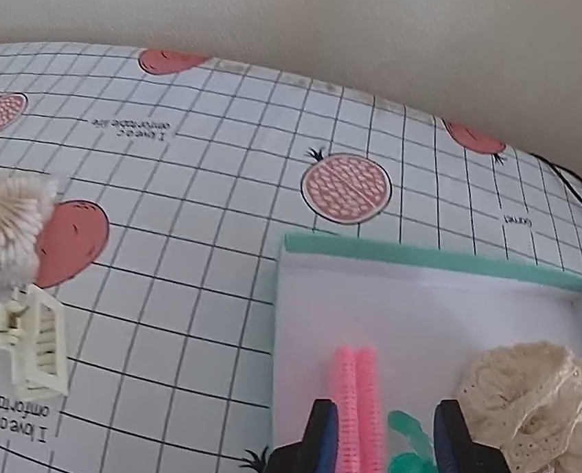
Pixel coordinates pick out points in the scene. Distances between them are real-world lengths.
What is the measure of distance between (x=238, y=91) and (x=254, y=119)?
39 millimetres

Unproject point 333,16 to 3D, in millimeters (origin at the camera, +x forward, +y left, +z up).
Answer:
(377, -31, 219)

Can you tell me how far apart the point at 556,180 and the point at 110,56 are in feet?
1.489

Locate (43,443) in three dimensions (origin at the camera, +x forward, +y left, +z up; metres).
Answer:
(0.173, 0.136, -0.097)

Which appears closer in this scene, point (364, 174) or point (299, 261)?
point (299, 261)

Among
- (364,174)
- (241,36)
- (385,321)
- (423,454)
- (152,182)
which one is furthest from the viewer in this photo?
(241,36)

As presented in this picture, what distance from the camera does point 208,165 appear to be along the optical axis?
293mm

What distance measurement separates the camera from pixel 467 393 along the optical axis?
0.201 meters

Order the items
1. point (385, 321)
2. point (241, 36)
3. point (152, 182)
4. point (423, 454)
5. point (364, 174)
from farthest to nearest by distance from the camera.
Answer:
point (241, 36) > point (364, 174) > point (152, 182) > point (385, 321) > point (423, 454)

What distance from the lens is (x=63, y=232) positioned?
24.6cm

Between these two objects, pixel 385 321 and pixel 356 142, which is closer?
pixel 385 321

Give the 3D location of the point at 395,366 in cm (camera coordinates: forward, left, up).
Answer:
(22.1, -5.7, -7.2)

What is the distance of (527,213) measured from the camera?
1.055ft

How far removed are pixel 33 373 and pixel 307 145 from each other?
0.242m

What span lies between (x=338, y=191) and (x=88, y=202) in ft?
0.570

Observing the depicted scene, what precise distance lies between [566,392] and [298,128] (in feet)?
0.868

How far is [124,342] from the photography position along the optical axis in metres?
0.213

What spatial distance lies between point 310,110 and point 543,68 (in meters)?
0.244

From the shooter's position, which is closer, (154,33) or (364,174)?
(364,174)

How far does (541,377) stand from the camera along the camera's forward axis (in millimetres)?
175

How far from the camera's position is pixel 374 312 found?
239 millimetres

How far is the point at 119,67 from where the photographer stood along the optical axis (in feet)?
1.146

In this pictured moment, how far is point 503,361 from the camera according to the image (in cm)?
20.9
